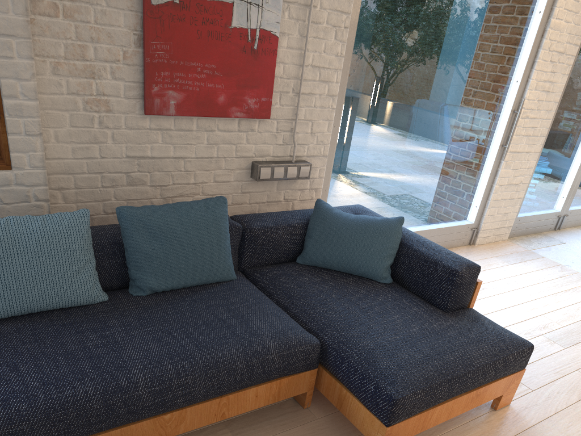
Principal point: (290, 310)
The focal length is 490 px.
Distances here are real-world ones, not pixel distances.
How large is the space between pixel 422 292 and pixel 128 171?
5.62 ft

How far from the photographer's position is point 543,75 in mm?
4149

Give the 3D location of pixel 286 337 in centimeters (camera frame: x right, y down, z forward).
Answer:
(-2, 12, 218)

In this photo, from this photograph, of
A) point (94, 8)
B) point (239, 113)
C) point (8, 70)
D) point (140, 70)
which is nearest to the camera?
point (8, 70)

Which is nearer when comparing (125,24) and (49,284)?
(49,284)

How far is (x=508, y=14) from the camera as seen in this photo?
3.73 meters

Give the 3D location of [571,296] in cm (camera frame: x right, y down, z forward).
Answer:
(229, -11, 405)

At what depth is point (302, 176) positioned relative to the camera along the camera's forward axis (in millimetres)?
3158

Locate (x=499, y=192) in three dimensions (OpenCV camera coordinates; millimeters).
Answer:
(1941, -1099, 4605)

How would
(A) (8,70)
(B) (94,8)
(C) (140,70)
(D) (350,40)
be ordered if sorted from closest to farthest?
(A) (8,70) < (B) (94,8) < (C) (140,70) < (D) (350,40)

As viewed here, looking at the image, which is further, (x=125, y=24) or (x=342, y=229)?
(x=342, y=229)

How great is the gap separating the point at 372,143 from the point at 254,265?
147 centimetres

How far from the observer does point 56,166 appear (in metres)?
2.41

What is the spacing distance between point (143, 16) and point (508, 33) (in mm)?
2931

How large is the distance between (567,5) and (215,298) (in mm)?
3793

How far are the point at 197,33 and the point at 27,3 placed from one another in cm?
79

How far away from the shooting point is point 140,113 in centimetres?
251

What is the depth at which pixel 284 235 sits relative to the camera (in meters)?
2.82

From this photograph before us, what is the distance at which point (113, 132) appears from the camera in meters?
2.48

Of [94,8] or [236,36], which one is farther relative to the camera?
[236,36]

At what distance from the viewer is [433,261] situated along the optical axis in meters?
2.66

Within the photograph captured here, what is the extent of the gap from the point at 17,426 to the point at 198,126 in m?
1.82

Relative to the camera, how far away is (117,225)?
7.83 feet
